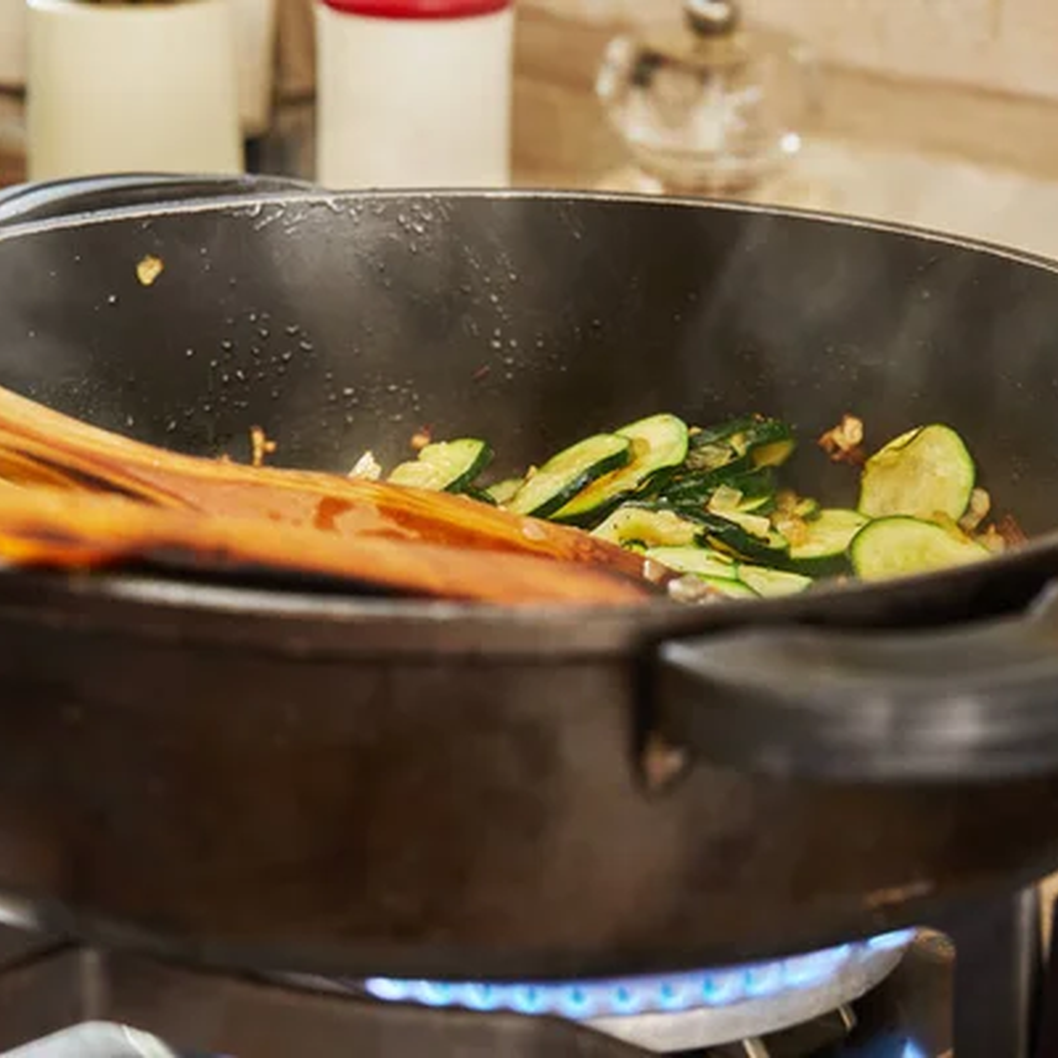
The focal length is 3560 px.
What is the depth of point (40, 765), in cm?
58.6
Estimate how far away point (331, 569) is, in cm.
59.8
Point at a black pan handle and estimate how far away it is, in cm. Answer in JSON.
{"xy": [935, 691], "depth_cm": 54.1}
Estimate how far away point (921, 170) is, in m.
1.053
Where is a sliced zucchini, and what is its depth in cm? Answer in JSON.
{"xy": [911, 548], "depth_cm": 77.4}
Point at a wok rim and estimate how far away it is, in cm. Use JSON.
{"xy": [450, 612], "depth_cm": 56.2}
